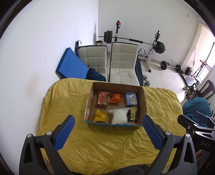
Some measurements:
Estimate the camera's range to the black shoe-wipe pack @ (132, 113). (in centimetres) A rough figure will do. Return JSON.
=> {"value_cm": 48}
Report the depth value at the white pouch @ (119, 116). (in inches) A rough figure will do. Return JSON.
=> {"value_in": 17}
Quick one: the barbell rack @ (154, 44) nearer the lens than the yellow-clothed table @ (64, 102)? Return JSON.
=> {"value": false}
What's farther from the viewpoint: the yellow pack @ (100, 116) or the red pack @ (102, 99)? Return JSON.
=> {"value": "red pack"}
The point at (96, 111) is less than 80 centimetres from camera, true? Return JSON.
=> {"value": true}
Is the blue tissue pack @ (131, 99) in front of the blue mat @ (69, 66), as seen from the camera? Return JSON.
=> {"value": true}
